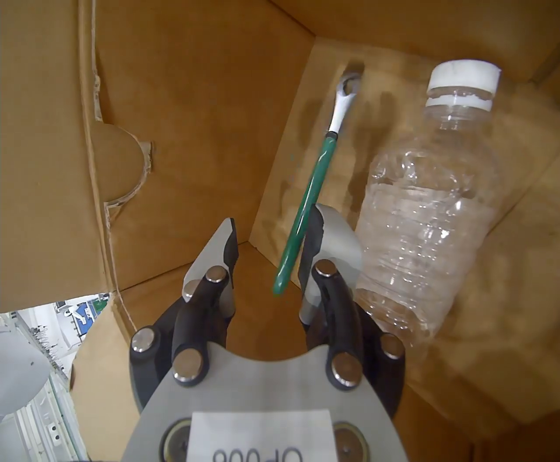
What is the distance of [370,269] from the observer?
0.14 m

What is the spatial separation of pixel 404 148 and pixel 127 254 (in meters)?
0.20

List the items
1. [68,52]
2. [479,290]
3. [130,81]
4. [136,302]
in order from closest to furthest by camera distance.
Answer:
[68,52] < [130,81] < [479,290] < [136,302]

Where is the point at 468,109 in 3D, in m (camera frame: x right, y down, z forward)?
(0.099, -0.057, 0.093)

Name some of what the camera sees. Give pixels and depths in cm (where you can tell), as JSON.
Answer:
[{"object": "clear plastic bottle", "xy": [420, 218]}, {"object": "green-handled wrench", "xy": [313, 188], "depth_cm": 14.2}]

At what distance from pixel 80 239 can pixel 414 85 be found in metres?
0.24

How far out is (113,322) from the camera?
0.522 ft

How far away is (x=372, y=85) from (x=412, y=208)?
3.69 inches

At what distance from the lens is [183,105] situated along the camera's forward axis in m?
0.13

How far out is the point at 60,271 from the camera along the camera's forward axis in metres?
0.14

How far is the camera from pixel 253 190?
0.22 meters

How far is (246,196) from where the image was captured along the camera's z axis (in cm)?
21.9

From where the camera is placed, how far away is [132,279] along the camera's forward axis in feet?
0.57

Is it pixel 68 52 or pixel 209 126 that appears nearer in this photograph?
pixel 68 52

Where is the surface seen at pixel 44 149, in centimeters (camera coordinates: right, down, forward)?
(-11.0, -3.8, 9.8)

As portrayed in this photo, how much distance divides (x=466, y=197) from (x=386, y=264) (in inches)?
2.26

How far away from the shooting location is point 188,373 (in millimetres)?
54

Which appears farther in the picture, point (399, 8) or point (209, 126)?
point (209, 126)
